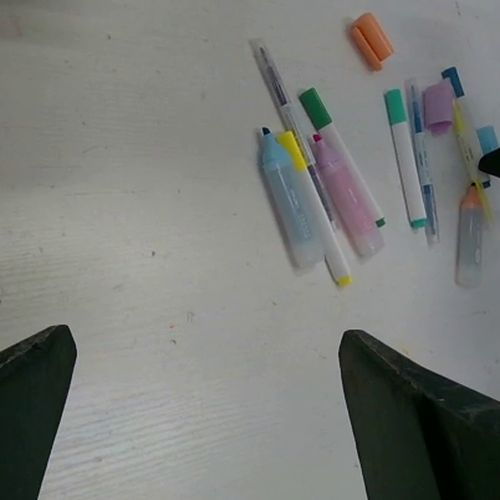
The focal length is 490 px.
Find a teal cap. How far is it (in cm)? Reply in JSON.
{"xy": [396, 108], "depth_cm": 42.4}
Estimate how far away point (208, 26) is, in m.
0.34
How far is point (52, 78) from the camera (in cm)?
28.2
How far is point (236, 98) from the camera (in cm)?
34.7
